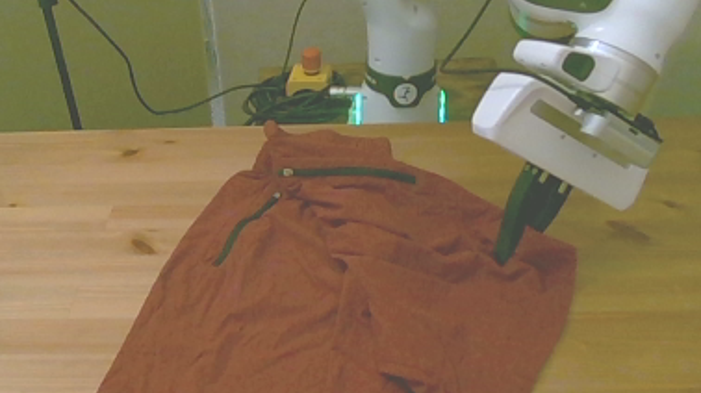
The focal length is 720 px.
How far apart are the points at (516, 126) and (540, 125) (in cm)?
2.6
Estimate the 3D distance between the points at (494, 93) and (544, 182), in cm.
10.2
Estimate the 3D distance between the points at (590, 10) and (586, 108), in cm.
8.9
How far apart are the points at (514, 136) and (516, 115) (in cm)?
1.9
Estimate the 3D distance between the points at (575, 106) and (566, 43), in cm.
15.0
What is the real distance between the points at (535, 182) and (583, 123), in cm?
7.1
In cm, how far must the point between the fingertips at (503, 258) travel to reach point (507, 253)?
1.6
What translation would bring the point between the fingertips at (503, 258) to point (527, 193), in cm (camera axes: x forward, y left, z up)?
-2.4, -1.6, 6.5
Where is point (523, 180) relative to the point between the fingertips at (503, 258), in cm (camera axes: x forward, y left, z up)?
-1.5, -1.5, 7.8
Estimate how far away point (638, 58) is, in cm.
65.4
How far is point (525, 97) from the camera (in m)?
0.65
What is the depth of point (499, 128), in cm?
65.3
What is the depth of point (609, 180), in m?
0.71
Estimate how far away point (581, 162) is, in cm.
69.3
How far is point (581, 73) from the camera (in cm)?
64.7
